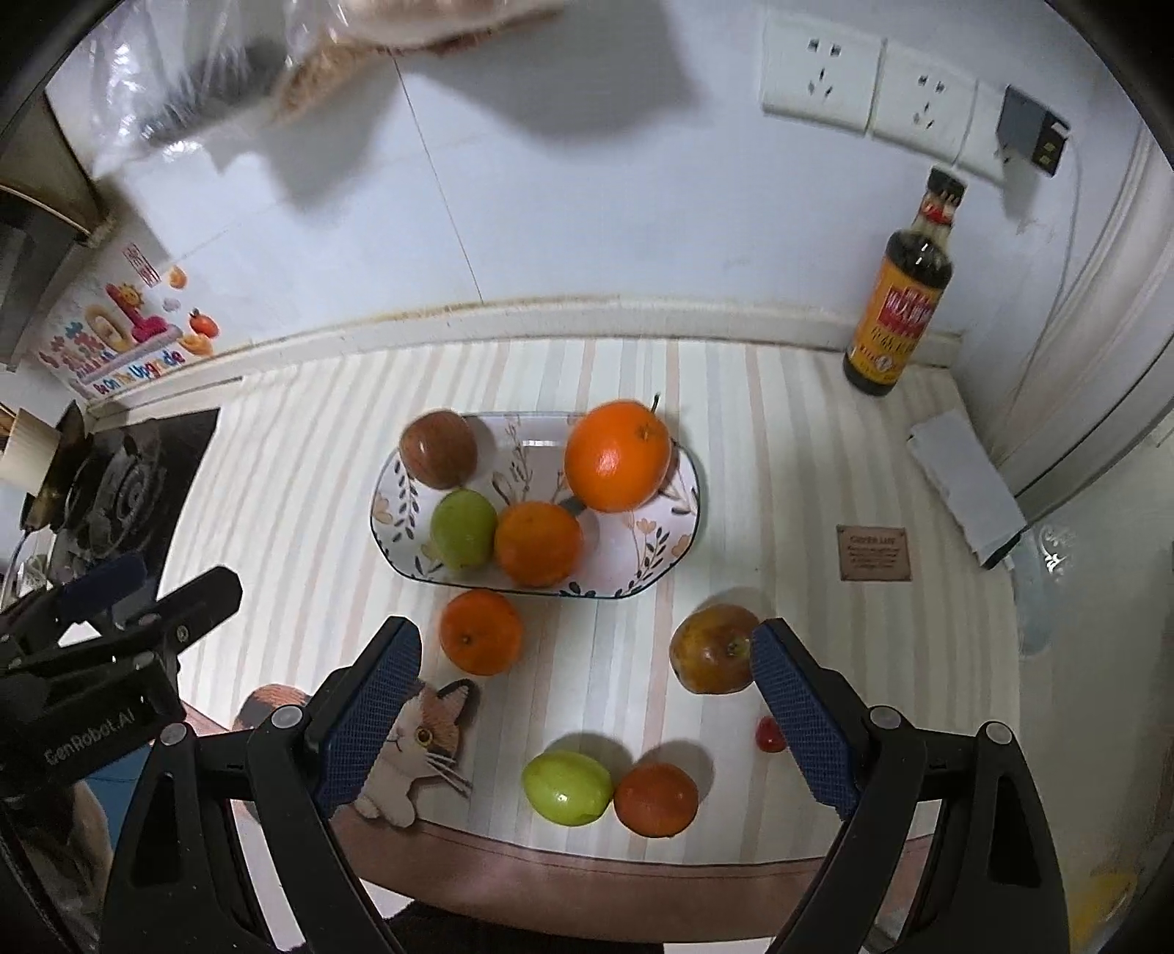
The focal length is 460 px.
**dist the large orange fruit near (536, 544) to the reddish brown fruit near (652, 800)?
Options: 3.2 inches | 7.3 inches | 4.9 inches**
7.3 inches

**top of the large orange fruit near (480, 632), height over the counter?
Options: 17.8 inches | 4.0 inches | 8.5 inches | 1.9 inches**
1.9 inches

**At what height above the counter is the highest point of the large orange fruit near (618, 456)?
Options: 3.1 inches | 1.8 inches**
3.1 inches

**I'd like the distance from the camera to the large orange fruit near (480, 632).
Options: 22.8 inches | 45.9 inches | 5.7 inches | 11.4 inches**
11.4 inches

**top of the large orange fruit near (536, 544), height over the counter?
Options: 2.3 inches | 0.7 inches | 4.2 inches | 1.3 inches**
2.3 inches

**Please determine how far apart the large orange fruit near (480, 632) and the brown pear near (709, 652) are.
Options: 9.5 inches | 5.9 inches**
5.9 inches

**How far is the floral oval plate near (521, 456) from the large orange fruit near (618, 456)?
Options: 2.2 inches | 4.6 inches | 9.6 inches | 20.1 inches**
4.6 inches

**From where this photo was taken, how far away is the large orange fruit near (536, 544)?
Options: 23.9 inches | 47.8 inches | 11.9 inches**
11.9 inches

